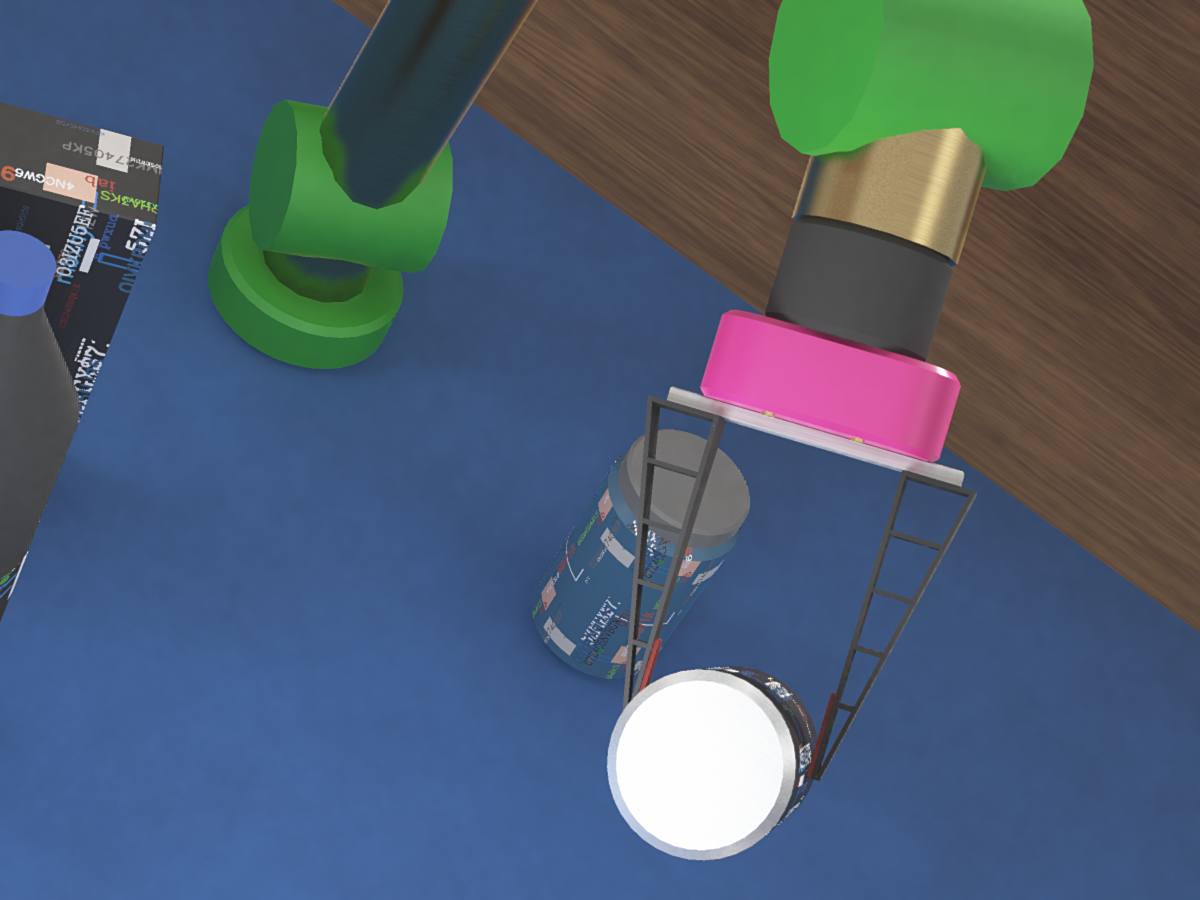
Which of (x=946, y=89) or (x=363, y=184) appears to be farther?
(x=363, y=184)

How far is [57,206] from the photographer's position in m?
1.123

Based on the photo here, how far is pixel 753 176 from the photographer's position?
1.727 metres

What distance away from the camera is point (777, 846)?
4.415 feet

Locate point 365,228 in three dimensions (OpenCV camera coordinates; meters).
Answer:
(-0.127, -0.120, 1.372)

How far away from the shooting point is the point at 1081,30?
924 mm

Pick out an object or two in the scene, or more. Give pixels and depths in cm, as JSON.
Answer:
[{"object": "can", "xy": [710, 760], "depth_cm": 87.4}]

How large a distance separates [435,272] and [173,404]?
0.220m

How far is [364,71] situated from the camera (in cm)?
130.4

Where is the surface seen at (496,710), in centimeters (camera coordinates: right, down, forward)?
(-5.4, 13.7, 132.9)

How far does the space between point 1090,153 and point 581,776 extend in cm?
55.5

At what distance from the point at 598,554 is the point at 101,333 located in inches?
11.35

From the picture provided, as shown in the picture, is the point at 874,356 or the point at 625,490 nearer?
the point at 874,356

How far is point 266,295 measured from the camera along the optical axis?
1409 mm

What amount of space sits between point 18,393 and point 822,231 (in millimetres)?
321

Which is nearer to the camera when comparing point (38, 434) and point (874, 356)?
point (874, 356)

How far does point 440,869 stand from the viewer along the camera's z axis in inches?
49.17

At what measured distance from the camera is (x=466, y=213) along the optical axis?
157.8 centimetres
